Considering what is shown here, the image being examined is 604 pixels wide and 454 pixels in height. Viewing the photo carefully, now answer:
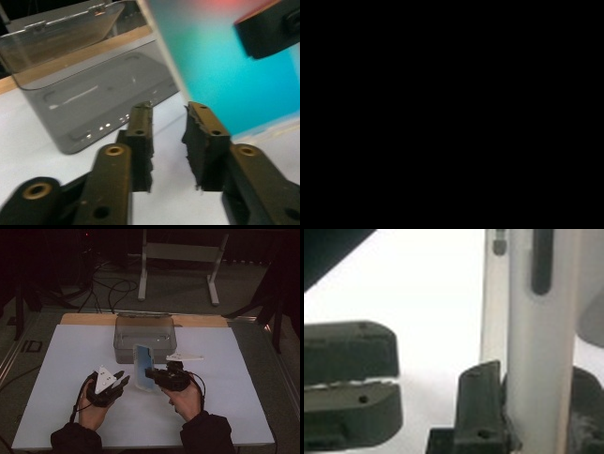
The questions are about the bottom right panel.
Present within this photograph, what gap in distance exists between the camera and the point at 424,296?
40.9cm

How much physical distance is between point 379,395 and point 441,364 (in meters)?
0.191

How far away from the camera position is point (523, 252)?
0.070 m

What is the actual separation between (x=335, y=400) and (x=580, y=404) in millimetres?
87

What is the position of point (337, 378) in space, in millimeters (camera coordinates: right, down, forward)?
(-42, 13, 175)

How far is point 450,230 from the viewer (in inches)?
18.33

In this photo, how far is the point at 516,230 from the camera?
7.0 cm

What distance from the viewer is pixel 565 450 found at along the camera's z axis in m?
0.080

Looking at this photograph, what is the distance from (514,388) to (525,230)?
0.081ft

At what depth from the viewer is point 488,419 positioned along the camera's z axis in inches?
3.20

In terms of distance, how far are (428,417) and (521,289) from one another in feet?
0.817

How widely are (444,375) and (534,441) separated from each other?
10.17 inches

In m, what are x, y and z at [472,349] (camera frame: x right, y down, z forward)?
(0.014, 0.006, 0.342)

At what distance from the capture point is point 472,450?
0.244 feet

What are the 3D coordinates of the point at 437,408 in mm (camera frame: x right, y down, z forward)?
(-11, 45, 315)

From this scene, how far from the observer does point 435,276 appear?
0.422 metres

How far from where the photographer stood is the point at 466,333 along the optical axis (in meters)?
0.356
